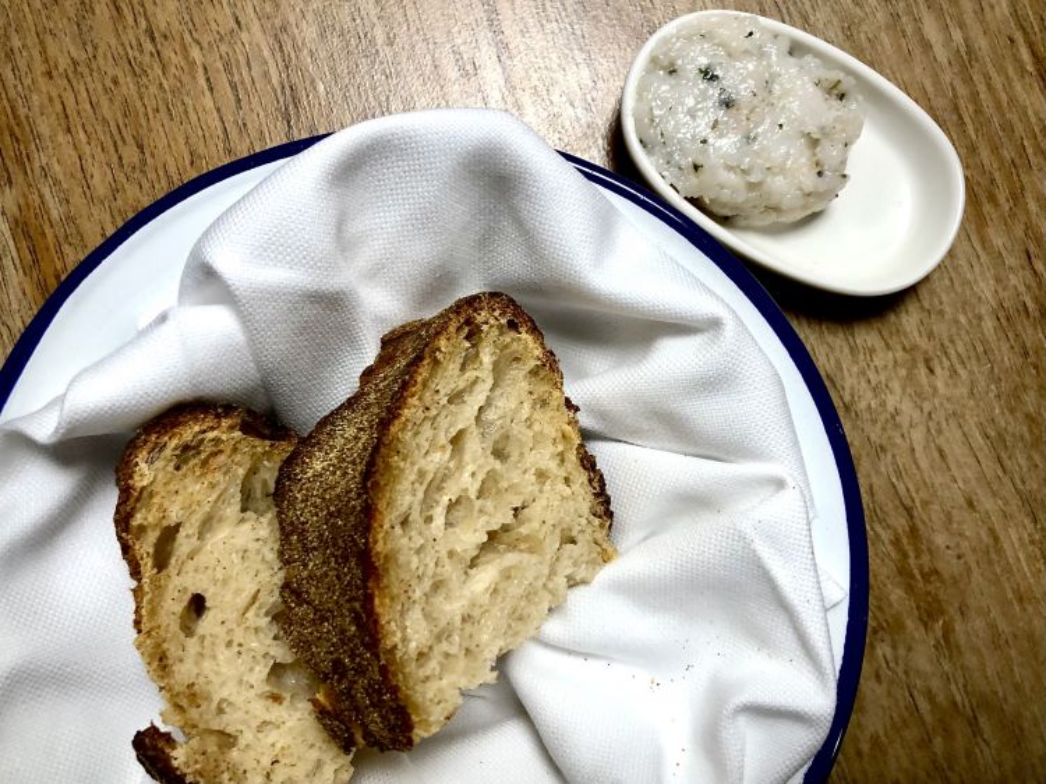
[INFO] the bread slice at pixel x=435, y=519 max extent: 113 mm
[INFO] longest side of the oval serving dish at pixel x=875, y=193: 109 mm
[INFO] object width the oval serving dish at pixel x=875, y=193: 65 mm
[INFO] the bread slice at pixel x=435, y=519 measured width: 79 mm
[INFO] 3D dist the oval serving dish at pixel x=875, y=193 to the bread slice at pixel x=435, y=519: 181 mm
